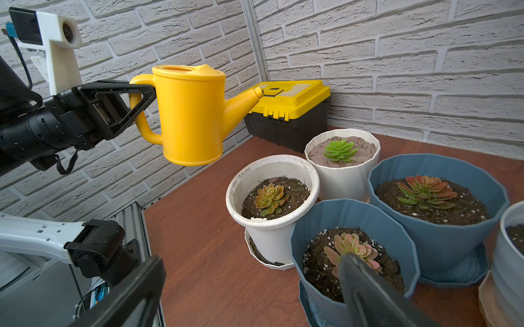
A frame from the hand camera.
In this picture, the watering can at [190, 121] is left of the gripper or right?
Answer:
left
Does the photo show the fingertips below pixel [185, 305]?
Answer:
no
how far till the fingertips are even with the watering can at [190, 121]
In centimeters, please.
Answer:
17.0 cm
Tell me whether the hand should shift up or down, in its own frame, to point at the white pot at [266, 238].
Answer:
down
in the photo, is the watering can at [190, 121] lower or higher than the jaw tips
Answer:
higher
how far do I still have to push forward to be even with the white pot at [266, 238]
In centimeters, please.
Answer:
15.5 cm
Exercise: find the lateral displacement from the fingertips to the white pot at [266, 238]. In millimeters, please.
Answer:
20 mm right
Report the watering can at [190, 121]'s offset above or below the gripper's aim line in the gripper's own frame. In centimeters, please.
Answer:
2.4 cm up
